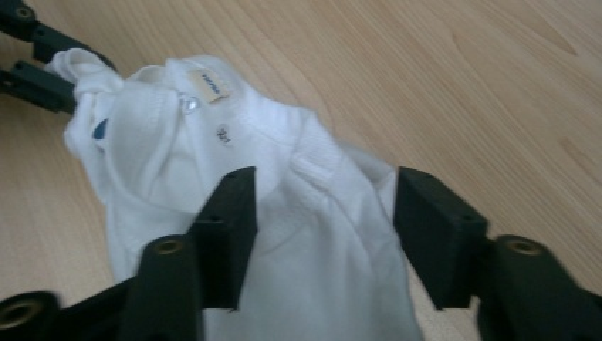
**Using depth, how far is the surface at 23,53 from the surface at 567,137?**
34.7 centimeters

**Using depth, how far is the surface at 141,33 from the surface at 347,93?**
14.7 centimeters

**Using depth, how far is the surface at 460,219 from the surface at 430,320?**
10.2 centimeters

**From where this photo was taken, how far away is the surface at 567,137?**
17.5 centimeters

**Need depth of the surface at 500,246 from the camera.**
6.5 centimeters

